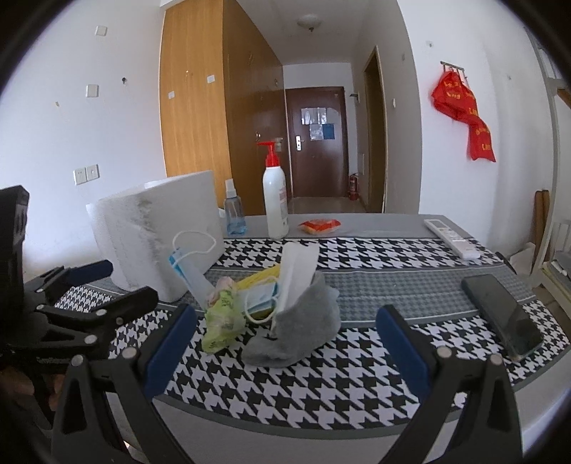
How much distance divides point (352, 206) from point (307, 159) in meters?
1.18

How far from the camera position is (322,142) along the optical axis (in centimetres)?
351.7

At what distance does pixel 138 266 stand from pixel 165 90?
1.74 m

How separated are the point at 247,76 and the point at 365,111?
5.620 ft

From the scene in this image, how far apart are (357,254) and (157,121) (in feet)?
5.77

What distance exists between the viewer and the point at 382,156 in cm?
243.1

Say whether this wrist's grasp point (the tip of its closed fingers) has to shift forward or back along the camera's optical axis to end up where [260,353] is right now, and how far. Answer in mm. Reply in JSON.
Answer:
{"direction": "forward", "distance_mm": 47}

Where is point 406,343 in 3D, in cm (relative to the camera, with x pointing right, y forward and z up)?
(4.9, 7.2, -4.1)

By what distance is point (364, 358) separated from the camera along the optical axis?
17.9 centimetres

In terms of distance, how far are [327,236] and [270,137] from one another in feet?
7.84

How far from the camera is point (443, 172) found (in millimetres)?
1081

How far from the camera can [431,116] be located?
95.4 centimetres

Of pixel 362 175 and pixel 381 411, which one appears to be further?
pixel 362 175

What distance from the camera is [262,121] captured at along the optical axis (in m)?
2.12

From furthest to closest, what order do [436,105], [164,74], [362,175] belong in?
[362,175]
[164,74]
[436,105]

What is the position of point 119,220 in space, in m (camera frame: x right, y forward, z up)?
(-0.224, 0.232, 0.031)

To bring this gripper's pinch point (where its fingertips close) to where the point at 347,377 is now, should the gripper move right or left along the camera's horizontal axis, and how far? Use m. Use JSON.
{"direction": "right", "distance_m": 0.054}

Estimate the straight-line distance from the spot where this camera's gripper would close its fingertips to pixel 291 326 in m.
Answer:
0.05

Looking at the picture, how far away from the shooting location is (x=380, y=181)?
2570 mm

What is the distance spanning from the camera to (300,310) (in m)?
0.17

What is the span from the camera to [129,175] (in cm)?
113.9

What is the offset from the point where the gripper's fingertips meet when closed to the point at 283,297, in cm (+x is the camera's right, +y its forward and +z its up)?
(-0.3, 6.9, -1.4)

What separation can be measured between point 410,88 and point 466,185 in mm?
753

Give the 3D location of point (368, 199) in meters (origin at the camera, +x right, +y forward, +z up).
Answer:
(1.133, 2.806, 0.595)

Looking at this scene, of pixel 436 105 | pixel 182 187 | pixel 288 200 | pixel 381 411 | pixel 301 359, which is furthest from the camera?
pixel 288 200

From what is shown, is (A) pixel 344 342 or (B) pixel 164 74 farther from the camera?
(B) pixel 164 74
